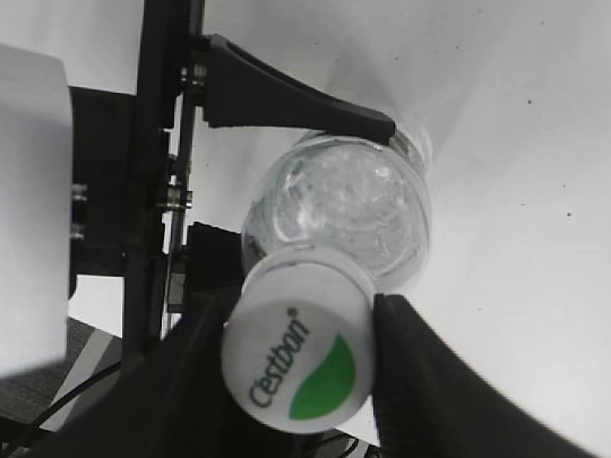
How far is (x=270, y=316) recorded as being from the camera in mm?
106

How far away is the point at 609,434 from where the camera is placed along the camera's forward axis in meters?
0.295

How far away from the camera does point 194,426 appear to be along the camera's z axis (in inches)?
3.58

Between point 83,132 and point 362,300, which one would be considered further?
point 83,132

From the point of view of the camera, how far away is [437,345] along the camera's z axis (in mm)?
95

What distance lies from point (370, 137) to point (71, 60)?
0.172 m

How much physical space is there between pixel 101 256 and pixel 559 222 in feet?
0.667

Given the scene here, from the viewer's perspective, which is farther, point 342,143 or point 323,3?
point 323,3

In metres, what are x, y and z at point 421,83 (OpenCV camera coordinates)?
(0.053, -0.067, 0.254)

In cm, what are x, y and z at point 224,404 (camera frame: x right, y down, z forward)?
(-1.7, 3.6, 11.5)

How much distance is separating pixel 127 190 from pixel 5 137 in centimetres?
6.3

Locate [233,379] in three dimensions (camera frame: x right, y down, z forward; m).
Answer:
(-0.014, 0.030, 0.111)

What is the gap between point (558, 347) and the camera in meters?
0.284

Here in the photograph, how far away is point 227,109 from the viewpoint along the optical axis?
0.178m

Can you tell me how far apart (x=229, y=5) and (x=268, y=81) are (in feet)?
0.332

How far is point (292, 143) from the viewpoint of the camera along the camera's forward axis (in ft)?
0.900

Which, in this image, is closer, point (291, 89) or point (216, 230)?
point (291, 89)

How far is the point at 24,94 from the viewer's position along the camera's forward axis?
4.12 inches

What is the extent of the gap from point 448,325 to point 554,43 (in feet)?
0.470

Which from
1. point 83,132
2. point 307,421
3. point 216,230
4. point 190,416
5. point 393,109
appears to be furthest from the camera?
point 393,109

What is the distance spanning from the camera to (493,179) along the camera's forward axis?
26.2 cm

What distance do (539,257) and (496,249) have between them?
20 millimetres

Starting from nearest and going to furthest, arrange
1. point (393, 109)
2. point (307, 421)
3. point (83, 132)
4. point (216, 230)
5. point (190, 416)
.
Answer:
point (190, 416) < point (307, 421) < point (83, 132) < point (216, 230) < point (393, 109)
